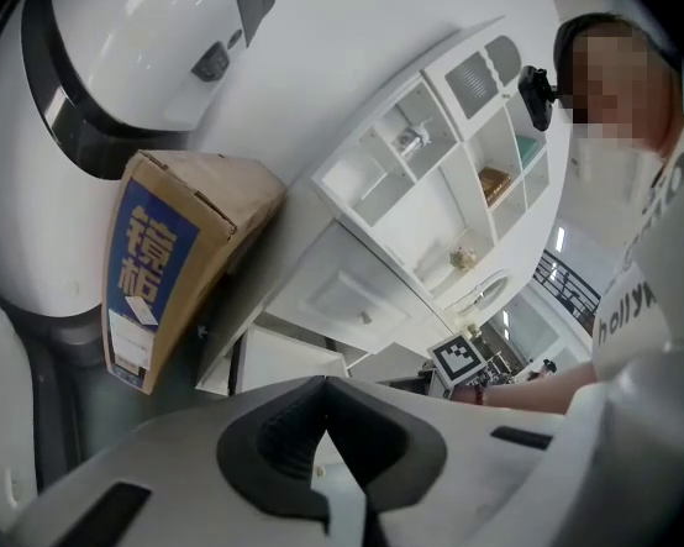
Prompt: Find the depth of point column 254, row 329. (Unit: centimetres) Answer in a sentence.
Response: Along the camera's viewing axis, point column 254, row 329 is 41.7 cm out.

Prompt: i need the depth for point column 437, row 325
(Unit: centimetres) Answer in a sentence.
Response: The z-distance from the camera to point column 437, row 325 is 55.6 cm.

Prompt: What distance separates point column 401, row 233 from point column 272, row 371 (centimetres)? Answer in a sentence.
Response: Between point column 401, row 233 and point column 272, row 371, the distance is 94.7 cm.

Prompt: For this image, determine the depth of point column 471, row 242. (Unit: centimetres) Answer in a sentence.
Response: In this image, the depth of point column 471, row 242 is roughly 110.3 cm.

Prompt: How far away does point column 401, row 233 sit from the point where this was shot (centimetres)? Answer in a sentence.
Response: In camera coordinates, point column 401, row 233 has a depth of 105.3 cm.

Prompt: Seen from the camera, which is farther off, point column 237, row 236 or point column 433, row 129? Answer in a sentence.
Response: Looking at point column 237, row 236 and point column 433, row 129, the one further back is point column 433, row 129.

Prompt: is point column 272, row 371 further away than 77 cm from cam
Response: no

